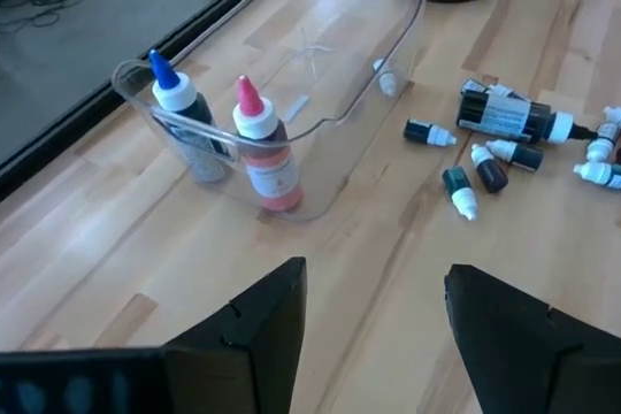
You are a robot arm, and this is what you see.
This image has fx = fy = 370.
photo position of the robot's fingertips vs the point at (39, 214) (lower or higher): lower
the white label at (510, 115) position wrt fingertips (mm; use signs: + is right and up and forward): 133, 23, 239
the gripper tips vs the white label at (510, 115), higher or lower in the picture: lower
